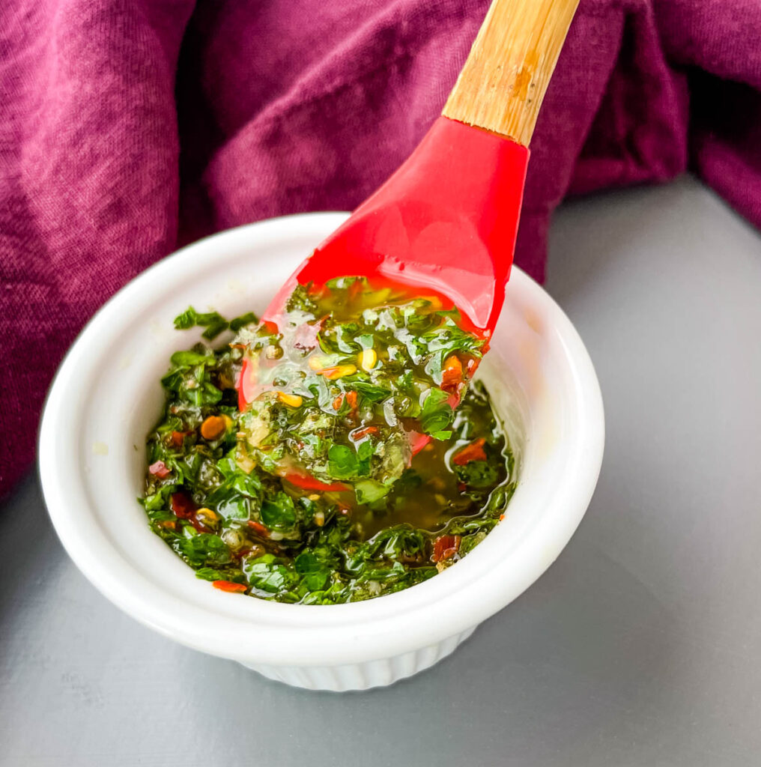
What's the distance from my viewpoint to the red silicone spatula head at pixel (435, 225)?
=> It's 180 millimeters away.
